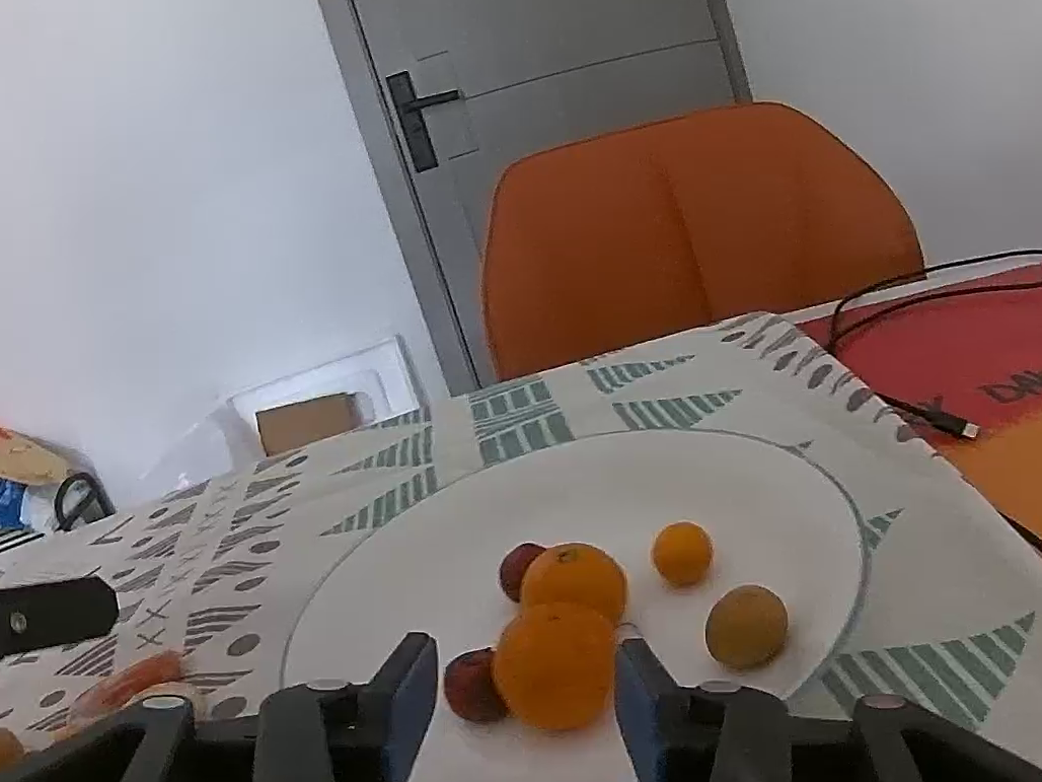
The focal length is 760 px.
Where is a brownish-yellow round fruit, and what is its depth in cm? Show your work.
Pixel: (750, 618)
Endpoints: (705, 627), (788, 627)
Size in the image = 788 - 705 = 83 px
Physical size: about 2.7 cm
Distance = focal length * physical size / size in the image = 760 * 2.7 / 83 = 24.7 cm
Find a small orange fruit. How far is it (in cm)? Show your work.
Pixel: (682, 550)
Endpoints: (682, 522), (682, 587)
Size in the image = 587 - 522 = 65 px
Physical size: about 2.4 cm
Distance = focal length * physical size / size in the image = 760 * 2.4 / 65 = 28.1 cm
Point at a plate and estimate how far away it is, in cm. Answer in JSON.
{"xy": [784, 526], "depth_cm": 26.2}
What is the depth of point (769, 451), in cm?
28.5
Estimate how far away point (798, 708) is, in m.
0.217
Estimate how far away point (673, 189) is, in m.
0.786
